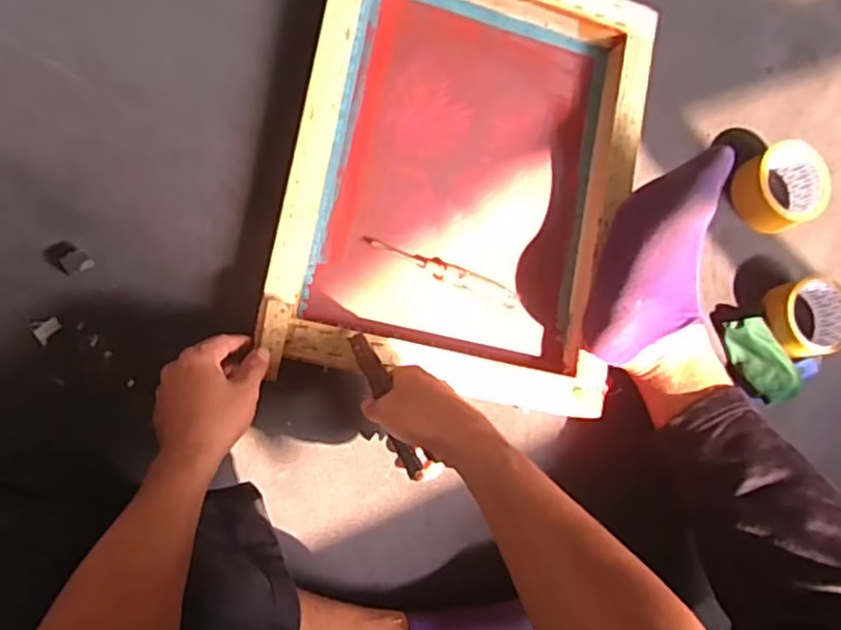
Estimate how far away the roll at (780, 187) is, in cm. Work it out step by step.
Endpoints: (729, 187), (832, 187)
Real span ~ 12.1 cm
Apparent span = 832 - 729 = 103 px
Focal length ~ 650 px
Depth = focal length * real span / apparent span = 650 * 12.1 / 103 = 76.4 cm
